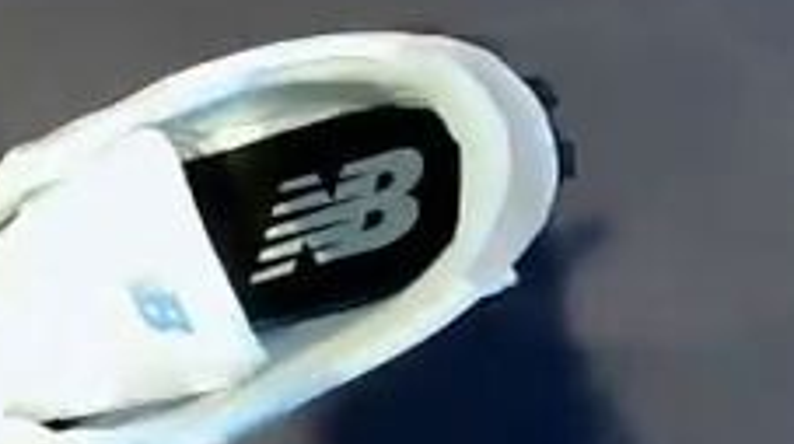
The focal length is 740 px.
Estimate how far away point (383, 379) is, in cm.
26.9
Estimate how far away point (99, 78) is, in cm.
27.0
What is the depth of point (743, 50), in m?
0.26
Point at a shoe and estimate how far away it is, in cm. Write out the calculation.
Pixel: (166, 263)
Edge pixels: (98, 108), (251, 430)
Apparent span = sqrt((251 - 98)**2 + (430 - 108)**2) = 357 px
Physical span ~ 9.2 cm
Distance = focal length * physical span / apparent span = 740 * 9.2 / 357 = 19.1 cm
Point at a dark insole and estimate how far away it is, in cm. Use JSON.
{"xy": [334, 211], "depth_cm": 22.2}
